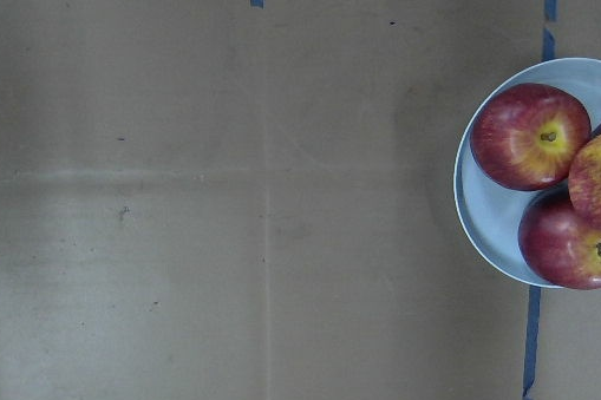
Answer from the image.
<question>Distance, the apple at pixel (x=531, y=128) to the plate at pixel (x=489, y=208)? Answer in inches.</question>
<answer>3.6 inches</answer>
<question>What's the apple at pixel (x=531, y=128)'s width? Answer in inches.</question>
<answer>2.9 inches</answer>
